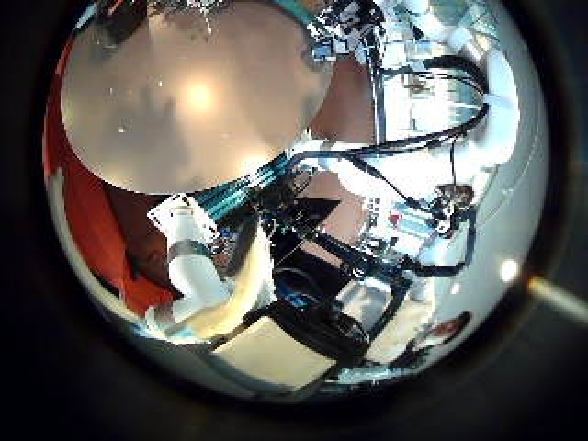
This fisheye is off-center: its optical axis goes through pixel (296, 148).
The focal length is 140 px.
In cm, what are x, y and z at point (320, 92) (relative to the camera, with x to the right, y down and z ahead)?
(8.4, -19.3, 45.2)

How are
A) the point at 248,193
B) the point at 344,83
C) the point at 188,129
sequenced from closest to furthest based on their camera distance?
the point at 188,129, the point at 248,193, the point at 344,83

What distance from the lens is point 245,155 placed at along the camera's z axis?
31.4 cm

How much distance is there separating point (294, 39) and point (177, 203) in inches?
21.70

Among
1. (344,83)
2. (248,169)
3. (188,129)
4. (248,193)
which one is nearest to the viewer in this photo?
(188,129)

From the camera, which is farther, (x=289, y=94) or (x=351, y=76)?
(x=351, y=76)

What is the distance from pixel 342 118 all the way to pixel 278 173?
1830 mm

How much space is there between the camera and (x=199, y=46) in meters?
0.200

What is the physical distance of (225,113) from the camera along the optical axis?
0.879ft

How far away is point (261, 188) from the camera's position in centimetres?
43.9

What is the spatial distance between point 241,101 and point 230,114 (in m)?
0.038

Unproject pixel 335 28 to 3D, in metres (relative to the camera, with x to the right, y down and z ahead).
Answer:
(0.116, -0.358, 0.319)

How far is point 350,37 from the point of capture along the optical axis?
32.3 cm

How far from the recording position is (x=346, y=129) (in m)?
2.164

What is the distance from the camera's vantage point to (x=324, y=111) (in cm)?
172.8

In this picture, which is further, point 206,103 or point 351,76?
point 351,76

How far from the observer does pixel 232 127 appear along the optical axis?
283mm

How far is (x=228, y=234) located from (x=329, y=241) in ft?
1.653

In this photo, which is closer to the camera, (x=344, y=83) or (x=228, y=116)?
(x=228, y=116)

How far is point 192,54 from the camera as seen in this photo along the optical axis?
0.195 metres

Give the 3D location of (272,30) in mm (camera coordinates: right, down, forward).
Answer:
(-62, -319, 297)

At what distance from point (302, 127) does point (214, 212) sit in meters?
0.361

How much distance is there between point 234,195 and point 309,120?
32.6 centimetres
